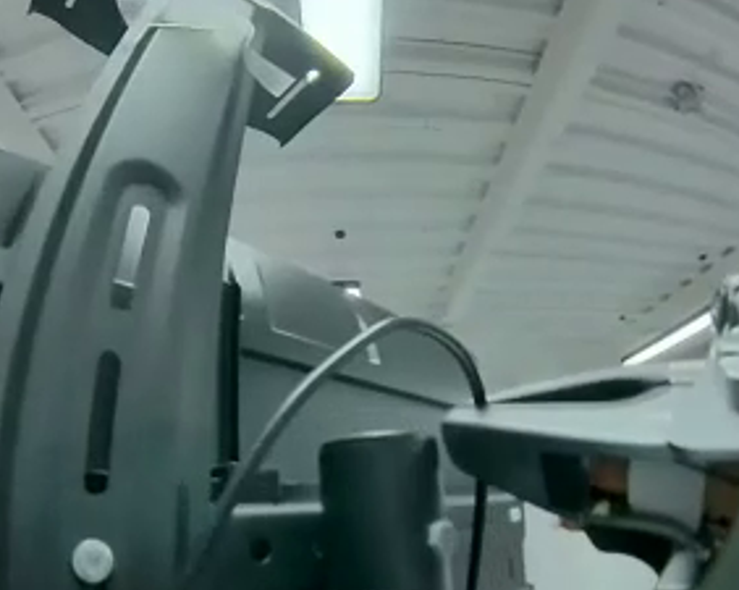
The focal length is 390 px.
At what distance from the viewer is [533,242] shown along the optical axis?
230.7cm

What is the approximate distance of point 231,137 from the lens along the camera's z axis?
0.195 meters

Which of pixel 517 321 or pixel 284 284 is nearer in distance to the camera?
pixel 284 284

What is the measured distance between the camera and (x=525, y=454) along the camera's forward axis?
0.405ft

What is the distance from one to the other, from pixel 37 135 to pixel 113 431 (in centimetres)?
187.7

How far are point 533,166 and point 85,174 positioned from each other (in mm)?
1802

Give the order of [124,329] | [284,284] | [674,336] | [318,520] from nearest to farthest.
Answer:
[124,329]
[318,520]
[284,284]
[674,336]

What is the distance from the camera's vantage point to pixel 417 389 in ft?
1.361

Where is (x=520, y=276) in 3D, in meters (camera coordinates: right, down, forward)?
(0.992, -0.146, 2.591)

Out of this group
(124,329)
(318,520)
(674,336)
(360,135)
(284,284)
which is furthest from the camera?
(674,336)

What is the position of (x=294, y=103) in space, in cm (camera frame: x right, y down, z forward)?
(-6.6, -17.8, 36.3)

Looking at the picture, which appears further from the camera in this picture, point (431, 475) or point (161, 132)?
point (161, 132)

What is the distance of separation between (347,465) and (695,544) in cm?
11.9

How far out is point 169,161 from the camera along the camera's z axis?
0.513 feet

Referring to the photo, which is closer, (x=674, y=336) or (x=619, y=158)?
(x=619, y=158)

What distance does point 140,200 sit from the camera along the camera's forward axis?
139 mm

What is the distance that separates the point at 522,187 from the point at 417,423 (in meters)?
1.661

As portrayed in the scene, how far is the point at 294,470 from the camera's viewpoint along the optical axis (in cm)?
24.0

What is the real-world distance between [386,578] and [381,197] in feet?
6.432

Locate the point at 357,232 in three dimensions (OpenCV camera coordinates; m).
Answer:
(-0.062, -0.340, 2.178)

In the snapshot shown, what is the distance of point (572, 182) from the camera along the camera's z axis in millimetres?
1917

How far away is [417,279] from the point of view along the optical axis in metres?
2.580

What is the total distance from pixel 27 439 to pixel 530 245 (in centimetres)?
250.0
